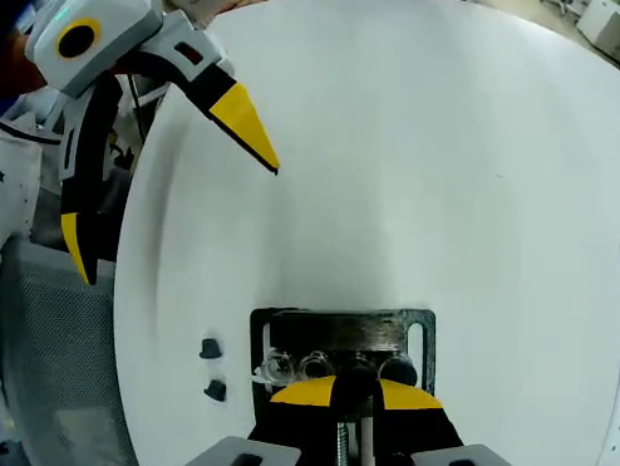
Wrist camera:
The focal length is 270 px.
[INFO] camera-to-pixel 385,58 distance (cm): 24.9
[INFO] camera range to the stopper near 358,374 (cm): 11.3
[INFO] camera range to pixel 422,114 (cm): 22.0
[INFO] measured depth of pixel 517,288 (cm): 16.3
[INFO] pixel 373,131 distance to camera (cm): 22.3
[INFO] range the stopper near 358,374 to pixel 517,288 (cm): 15.4
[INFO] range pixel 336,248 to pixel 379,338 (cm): 8.2
